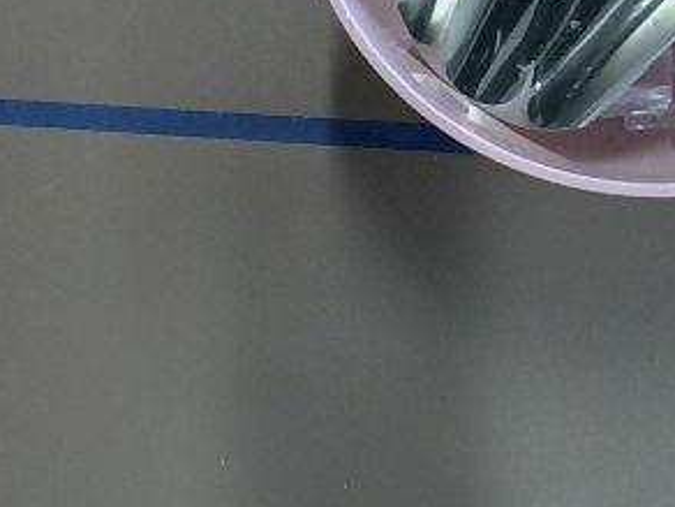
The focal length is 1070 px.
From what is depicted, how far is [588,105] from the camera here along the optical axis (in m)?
0.31

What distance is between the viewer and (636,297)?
1.226 ft

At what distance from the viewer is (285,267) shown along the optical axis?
397 mm

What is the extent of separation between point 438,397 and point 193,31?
16.3 centimetres

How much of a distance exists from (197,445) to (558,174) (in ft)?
0.62

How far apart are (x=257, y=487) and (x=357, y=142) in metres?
0.13

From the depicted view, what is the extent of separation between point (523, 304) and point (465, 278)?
2.3cm

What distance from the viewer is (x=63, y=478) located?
41.4 centimetres

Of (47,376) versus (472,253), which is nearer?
(472,253)

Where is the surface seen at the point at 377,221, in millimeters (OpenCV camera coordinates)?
(15, -12, 390)

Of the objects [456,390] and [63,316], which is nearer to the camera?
[456,390]

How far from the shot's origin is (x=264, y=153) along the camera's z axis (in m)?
0.40

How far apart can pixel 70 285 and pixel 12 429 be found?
0.196 ft

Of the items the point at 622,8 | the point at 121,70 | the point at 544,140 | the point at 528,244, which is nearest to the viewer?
the point at 622,8

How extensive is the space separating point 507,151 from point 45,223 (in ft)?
0.67

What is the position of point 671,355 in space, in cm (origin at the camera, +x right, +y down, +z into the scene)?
(11.7, 3.6, 37.2)

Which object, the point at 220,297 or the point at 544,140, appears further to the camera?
the point at 220,297

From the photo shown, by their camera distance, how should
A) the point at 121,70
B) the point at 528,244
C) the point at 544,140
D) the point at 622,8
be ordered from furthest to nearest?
the point at 121,70, the point at 528,244, the point at 544,140, the point at 622,8

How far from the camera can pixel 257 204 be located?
1.306 ft

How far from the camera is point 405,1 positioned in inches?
12.37

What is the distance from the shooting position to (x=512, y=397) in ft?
1.25

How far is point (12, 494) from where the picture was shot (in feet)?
1.37

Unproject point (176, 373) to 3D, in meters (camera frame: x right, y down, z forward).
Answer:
(-0.060, 0.045, 0.405)
